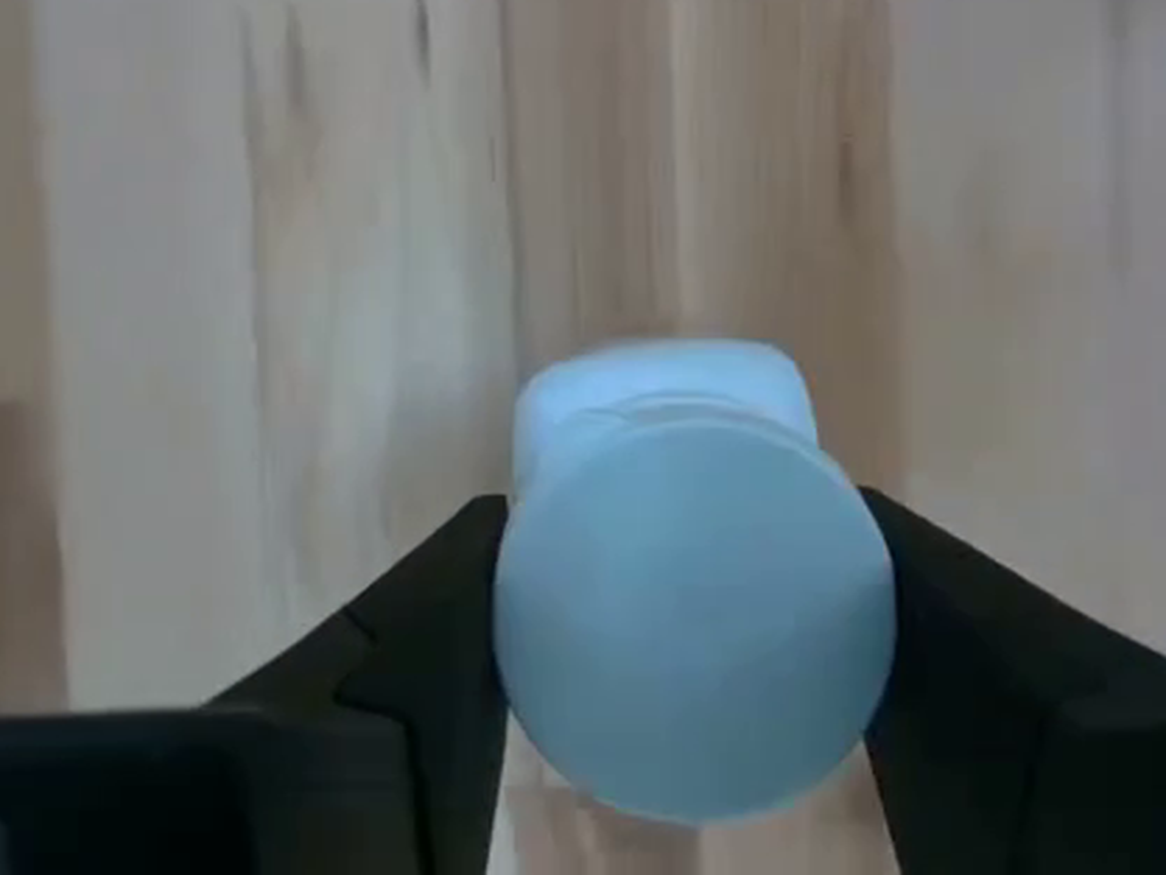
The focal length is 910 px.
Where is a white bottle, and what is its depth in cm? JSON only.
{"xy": [692, 568], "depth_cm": 8.4}
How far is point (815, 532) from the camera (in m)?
0.085
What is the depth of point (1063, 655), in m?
0.066
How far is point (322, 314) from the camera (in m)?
0.184
